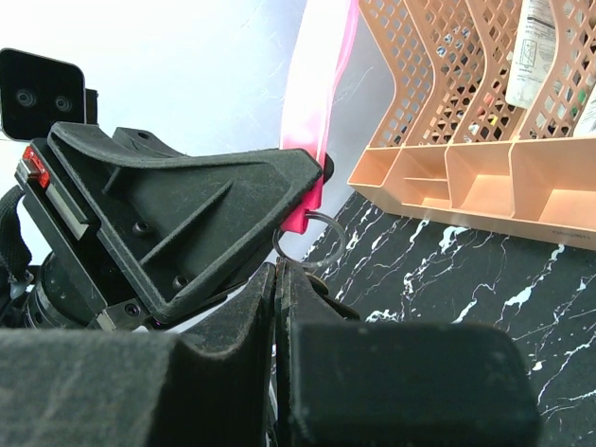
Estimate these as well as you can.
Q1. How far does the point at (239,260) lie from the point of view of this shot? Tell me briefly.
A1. It's about 141 millimetres away.

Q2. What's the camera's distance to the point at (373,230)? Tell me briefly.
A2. About 608 millimetres.

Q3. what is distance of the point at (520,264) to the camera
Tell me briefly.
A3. Around 387 millimetres.

